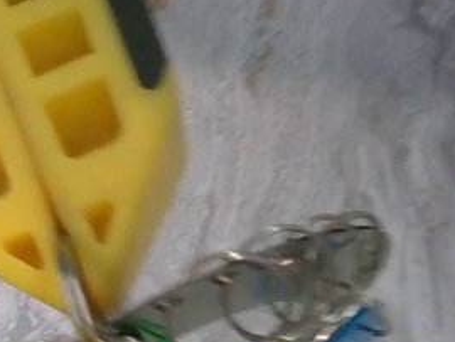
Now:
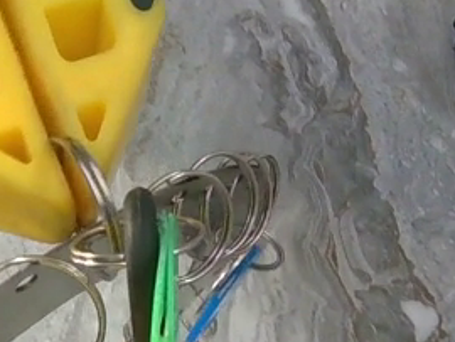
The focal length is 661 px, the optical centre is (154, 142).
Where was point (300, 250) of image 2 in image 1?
[451, 155]
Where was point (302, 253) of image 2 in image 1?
[453, 158]
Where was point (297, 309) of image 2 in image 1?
[450, 220]
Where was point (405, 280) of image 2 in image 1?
out of view
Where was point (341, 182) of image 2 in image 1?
out of view
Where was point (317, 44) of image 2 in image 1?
out of view
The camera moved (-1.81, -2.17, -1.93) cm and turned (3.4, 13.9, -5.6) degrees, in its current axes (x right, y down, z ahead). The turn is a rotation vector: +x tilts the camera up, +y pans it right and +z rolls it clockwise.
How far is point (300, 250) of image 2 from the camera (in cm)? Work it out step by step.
Same point in image 1: (451, 155)
Lens distortion: small
Corrected for the turn = (451, 155) rotated by (-3.4, -13.9, 5.6) degrees = (271, 212)
Disparity in y = 212 - 250 = -38 px
Pixels from centre = 212 - 142 = 70 px
Depth = (focal length * move down - pixels from centre * move ahead) / disparity = (661 * (-2.17) - 70 * (-1.93)) / (-38) = (-1434.37 - (-135.1)) / (-38) = -1299.27 / (-38) = 34.2 cm
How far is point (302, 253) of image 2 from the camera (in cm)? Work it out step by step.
Same point in image 1: (453, 158)
Lens distortion: small
Corrected for the turn = (453, 158) rotated by (-3.4, -13.9, 5.6) degrees = (272, 214)
Disparity in y = 214 - 253 = -39 px
Pixels from centre = 214 - 142 = 72 px
Depth = (focal length * move down - pixels from centre * move ahead) / disparity = (661 * (-2.17) - 72 * (-1.93)) / (-39) = (-1434.37 - (-138.96)) / (-39) = -1295.41 / (-39) = 33.2 cm
